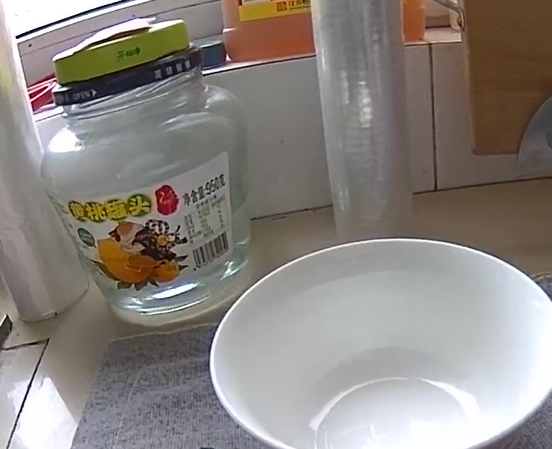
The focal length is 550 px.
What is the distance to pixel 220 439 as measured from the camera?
8.12 inches

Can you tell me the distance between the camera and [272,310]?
0.197 metres

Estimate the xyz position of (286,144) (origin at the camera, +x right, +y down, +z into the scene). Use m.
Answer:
(0.006, -0.054, 0.369)

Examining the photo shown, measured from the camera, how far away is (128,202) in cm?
25.5

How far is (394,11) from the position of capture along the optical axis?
26.4 cm

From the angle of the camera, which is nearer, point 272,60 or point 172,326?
point 172,326

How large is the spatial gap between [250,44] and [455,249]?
0.732 feet

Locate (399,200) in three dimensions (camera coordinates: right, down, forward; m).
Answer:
(0.068, -0.014, 0.303)

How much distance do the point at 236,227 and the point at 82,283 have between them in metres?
0.116

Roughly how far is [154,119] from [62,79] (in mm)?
54

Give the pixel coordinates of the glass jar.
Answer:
[149, 186]

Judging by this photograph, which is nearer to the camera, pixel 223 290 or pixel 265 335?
pixel 265 335

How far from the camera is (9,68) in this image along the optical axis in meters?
0.285

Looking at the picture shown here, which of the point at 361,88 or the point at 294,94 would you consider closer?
the point at 361,88

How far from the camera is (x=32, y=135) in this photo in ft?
0.987

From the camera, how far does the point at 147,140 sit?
0.257m

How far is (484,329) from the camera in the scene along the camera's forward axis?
18.6 centimetres

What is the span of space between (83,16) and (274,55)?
206mm
